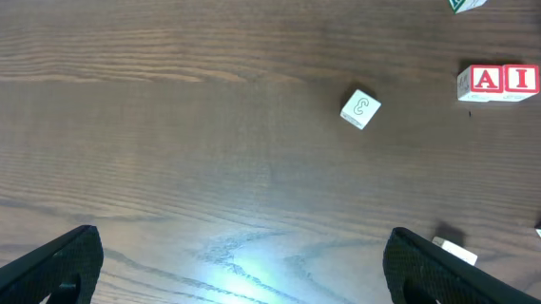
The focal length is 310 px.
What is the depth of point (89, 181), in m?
0.425
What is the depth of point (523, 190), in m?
0.314
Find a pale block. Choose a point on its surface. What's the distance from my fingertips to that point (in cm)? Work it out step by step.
Where the fingertips would meet: at (236, 242), depth ≈ 9.5 cm
Pale block: at (481, 77), depth ≈ 31.5 cm
Ahead = object depth - fingertip depth = 31.5 - 9.5 = 22.0 cm
Right of the fingertips ≈ 25.0 cm
Down from the fingertips ≈ -9.1 cm
Straight-line distance = sqrt(ahead^2 + right^2 + down^2) = sqrt(22.0^2 + 25.0^2 + (-9.1)^2) = 34.5 cm
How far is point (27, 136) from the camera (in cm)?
46.4
